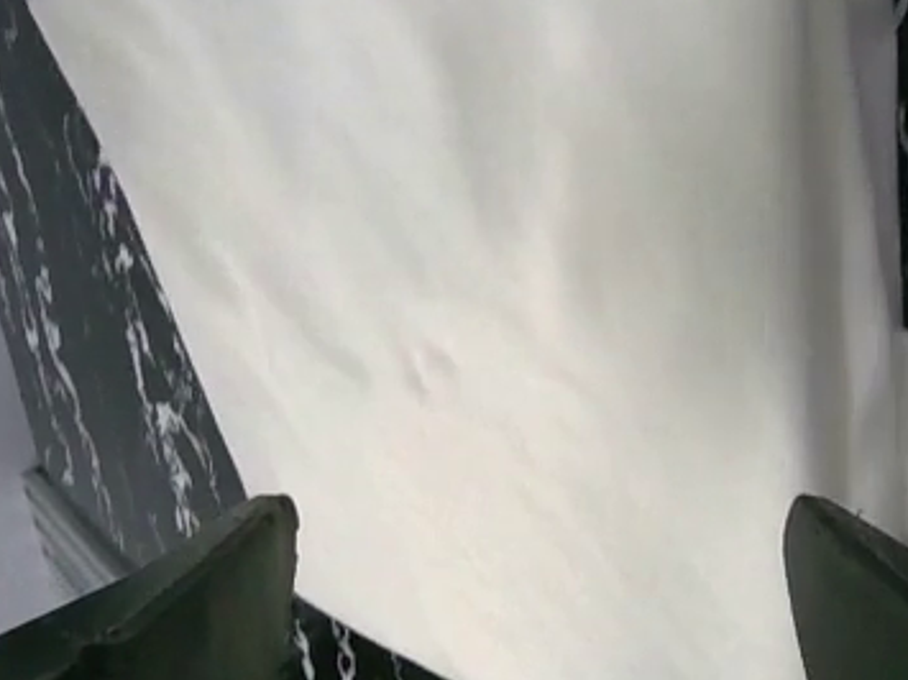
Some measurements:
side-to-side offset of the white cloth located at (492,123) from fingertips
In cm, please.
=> left: 0.9
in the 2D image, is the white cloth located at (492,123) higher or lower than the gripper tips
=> higher
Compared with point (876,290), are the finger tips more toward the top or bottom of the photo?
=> bottom
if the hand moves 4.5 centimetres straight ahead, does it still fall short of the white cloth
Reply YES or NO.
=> YES
